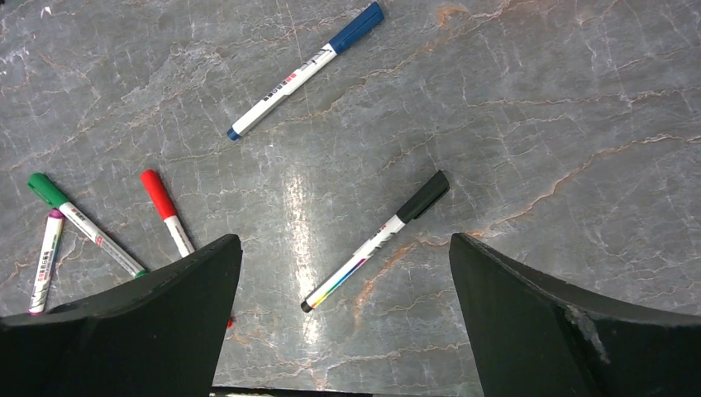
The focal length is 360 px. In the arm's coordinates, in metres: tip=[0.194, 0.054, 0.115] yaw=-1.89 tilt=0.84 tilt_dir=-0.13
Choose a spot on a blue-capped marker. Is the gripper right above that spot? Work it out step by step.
Blue-capped marker: at (254, 116)
Where the gripper would land: (380, 214)
Offset right in the image ≈ -0.091 m
Offset up in the image ≈ 0.072 m
Image right, in the arm's axes = (cos(yaw), sin(yaw)) = (cos(-1.89), sin(-1.89)) = (-0.314, -0.949)
Image up, in the arm's axes = (-sin(yaw), cos(yaw)) = (0.949, -0.314)
Move = offset right * image right + offset up * image up = -0.091 * (-0.314, -0.949) + 0.072 * (0.949, -0.314) = (0.097, 0.064) m
Target = tip + move = (0.194, 0.054) + (0.097, 0.064) = (0.291, 0.118) m
Distance to move = sqrt(0.097^2 + 0.064^2) = 0.116 m
Lined up (within 0.02 m)? 0.116 >= 0.02, so no
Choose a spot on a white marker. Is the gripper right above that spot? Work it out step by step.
White marker: at (436, 186)
Where the gripper would land: (380, 214)
Offset right in the image ≈ 0.039 m
Offset up in the image ≈ 0.020 m
Image right, in the arm's axes = (cos(yaw), sin(yaw)) = (cos(-1.89), sin(-1.89)) = (-0.314, -0.949)
Image up, in the arm's axes = (-sin(yaw), cos(yaw)) = (0.949, -0.314)
Move = offset right * image right + offset up * image up = 0.039 * (-0.314, -0.949) + 0.020 * (0.949, -0.314) = (0.007, -0.043) m
Target = tip + move = (0.194, 0.054) + (0.007, -0.043) = (0.201, 0.011) m
Distance to move = sqrt(0.007^2 + (-0.043)^2) = 0.044 m
Lined up (within 0.02 m)? 0.044 >= 0.02, so no
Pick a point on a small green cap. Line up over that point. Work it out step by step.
Small green cap: at (40, 184)
Where the gripper would land: (380, 214)
Offset right in the image ≈ -0.296 m
Offset up in the image ≈ 0.023 m
Image right, in the arm's axes = (cos(yaw), sin(yaw)) = (cos(-1.89), sin(-1.89)) = (-0.314, -0.949)
Image up, in the arm's axes = (-sin(yaw), cos(yaw)) = (0.949, -0.314)
Move = offset right * image right + offset up * image up = -0.296 * (-0.314, -0.949) + 0.023 * (0.949, -0.314) = (0.115, 0.274) m
Target = tip + move = (0.194, 0.054) + (0.115, 0.274) = (0.309, 0.328) m
Distance to move = sqrt(0.115^2 + 0.274^2) = 0.297 m
Already lined up (within 0.02 m)? 0.297 >= 0.02, so no
